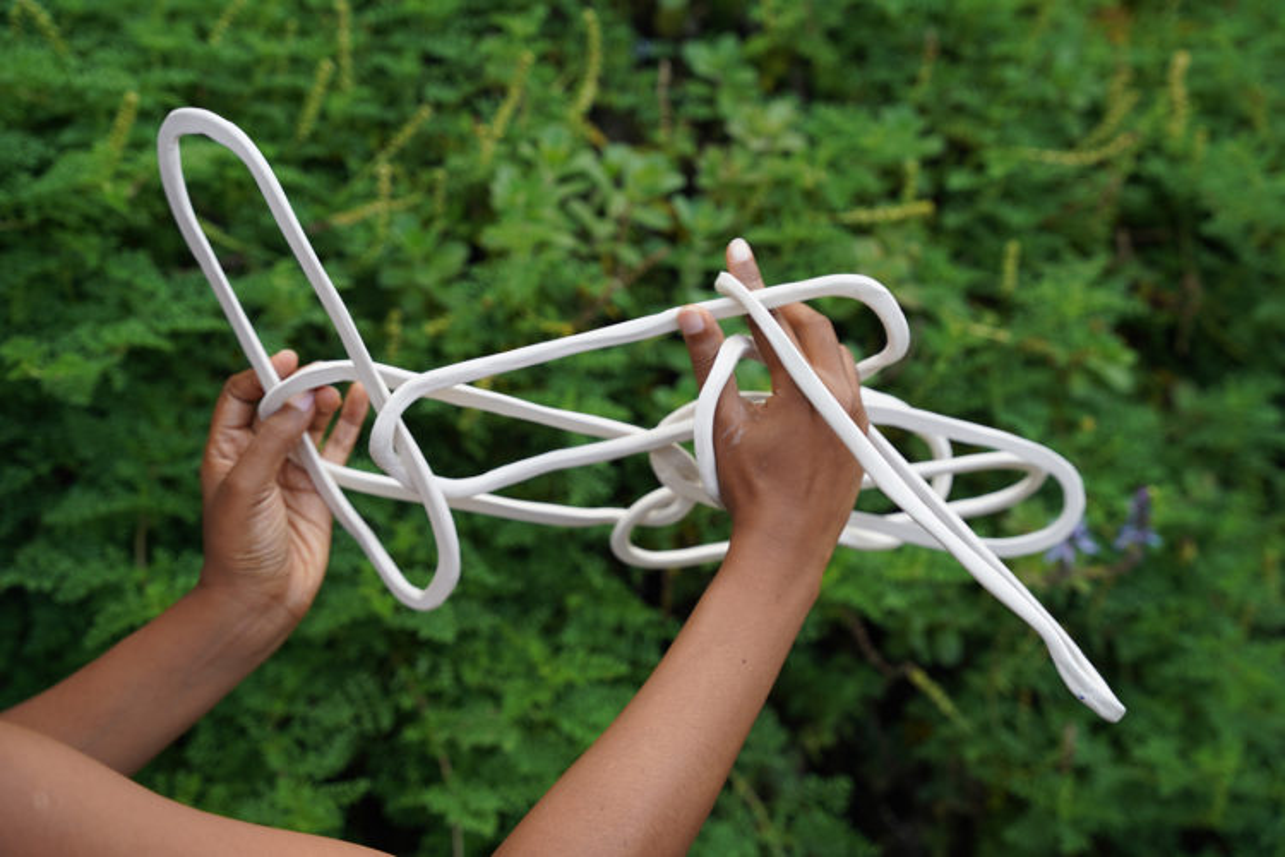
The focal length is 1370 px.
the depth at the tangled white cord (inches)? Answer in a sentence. The distance from the camera to the tangled white cord is 28.8 inches.
